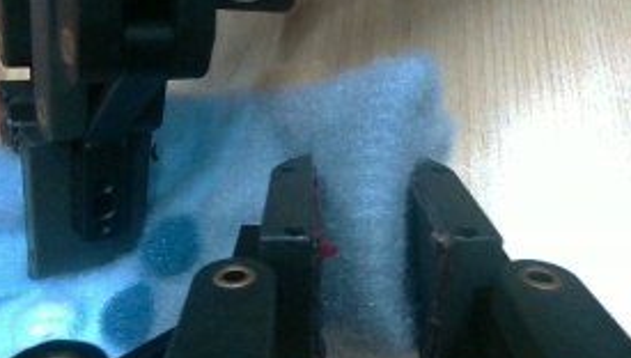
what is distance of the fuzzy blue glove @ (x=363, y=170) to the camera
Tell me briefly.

Close to 0.091 metres.

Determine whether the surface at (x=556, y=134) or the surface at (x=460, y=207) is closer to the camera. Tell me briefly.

The surface at (x=460, y=207) is closer.

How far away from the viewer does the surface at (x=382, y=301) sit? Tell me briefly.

It's 0.081 metres away.

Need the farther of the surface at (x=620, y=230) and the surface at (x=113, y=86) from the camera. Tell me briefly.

Probably the surface at (x=620, y=230).

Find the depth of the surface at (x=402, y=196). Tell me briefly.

About 0.090 metres.

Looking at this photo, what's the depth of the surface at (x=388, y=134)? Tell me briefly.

0.094 metres from the camera.

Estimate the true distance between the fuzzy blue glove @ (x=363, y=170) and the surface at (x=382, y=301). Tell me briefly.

Close to 0.024 metres.

